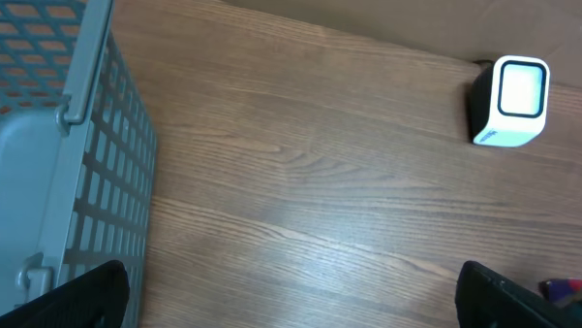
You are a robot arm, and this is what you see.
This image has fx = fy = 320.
Guess how far the surface at (560, 122) is from the lens.
(A) 55.7 cm
(B) 84.3 cm
(A) 55.7 cm

What is the distance between the camera and the surface at (139, 162)?
(A) 68.9 cm
(B) 38.6 cm
(C) 21.7 cm
(D) 12.2 cm
(B) 38.6 cm

If I'm looking through this camera, how far away is the surface at (562, 54)?
(A) 34.1 cm
(B) 53.2 cm
(B) 53.2 cm

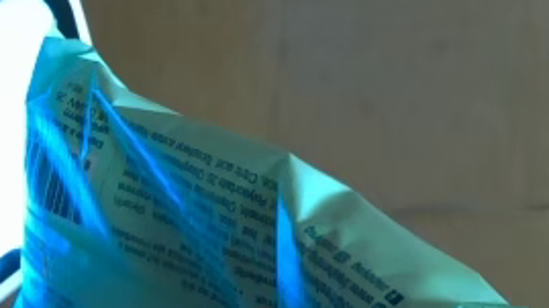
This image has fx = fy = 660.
Guess how far the surface at (182, 109) is from the lens.
(A) 17.4 cm
(B) 11.1 cm
(C) 27.2 cm
(D) 42.5 cm
(C) 27.2 cm

What is the distance between the camera and the surface at (376, 76)?
(A) 25.5 cm
(B) 35.9 cm
(A) 25.5 cm

If I'm looking through this camera, how far away is the surface at (460, 253)?
(A) 47.0 cm
(B) 27.4 cm
(C) 80.8 cm
(B) 27.4 cm

